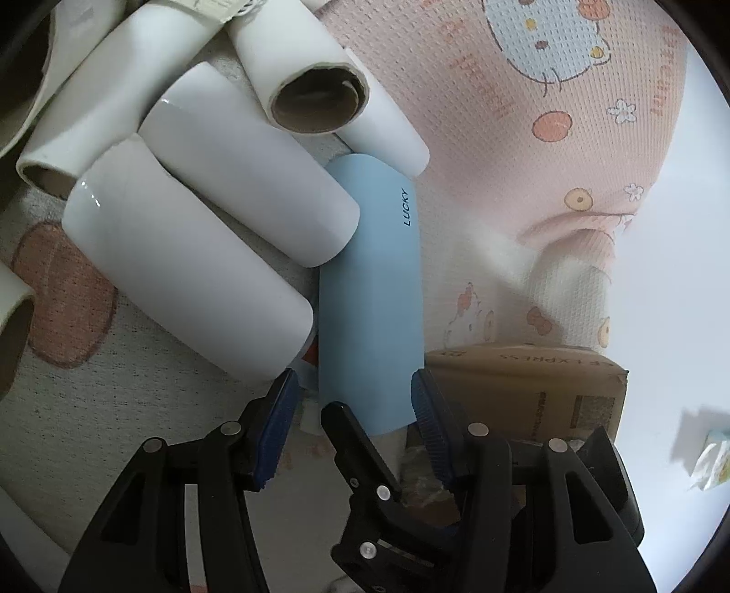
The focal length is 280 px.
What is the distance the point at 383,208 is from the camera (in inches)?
5.83

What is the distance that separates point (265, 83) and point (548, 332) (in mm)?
564

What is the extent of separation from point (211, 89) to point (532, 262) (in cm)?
58.3

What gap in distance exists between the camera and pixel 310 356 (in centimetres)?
13.5

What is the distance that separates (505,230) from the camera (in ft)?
1.528

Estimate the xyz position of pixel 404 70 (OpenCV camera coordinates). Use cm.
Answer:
(3.8, -21.3, 18.7)

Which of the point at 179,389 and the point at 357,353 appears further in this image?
the point at 357,353

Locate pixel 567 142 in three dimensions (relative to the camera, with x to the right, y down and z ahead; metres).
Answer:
(0.305, -0.241, 0.281)

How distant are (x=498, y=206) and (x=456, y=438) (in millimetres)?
437

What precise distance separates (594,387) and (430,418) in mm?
182

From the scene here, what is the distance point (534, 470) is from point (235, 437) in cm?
8.9

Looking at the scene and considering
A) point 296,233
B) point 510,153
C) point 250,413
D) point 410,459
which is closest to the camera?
point 250,413

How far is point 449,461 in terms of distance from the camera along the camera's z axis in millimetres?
68

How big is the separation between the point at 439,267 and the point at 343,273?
0.565 ft

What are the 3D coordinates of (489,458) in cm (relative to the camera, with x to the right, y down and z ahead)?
(3.5, 4.2, 6.3)

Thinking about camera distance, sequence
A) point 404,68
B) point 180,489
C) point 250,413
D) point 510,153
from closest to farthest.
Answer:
1. point 180,489
2. point 250,413
3. point 404,68
4. point 510,153

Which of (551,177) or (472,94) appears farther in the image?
(551,177)

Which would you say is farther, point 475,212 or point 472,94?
point 475,212

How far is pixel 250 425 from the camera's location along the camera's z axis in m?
0.075

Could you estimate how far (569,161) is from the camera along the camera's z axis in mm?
317

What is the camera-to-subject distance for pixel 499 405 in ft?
0.706

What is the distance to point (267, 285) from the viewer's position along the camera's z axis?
0.334 ft

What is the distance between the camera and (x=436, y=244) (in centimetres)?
27.5
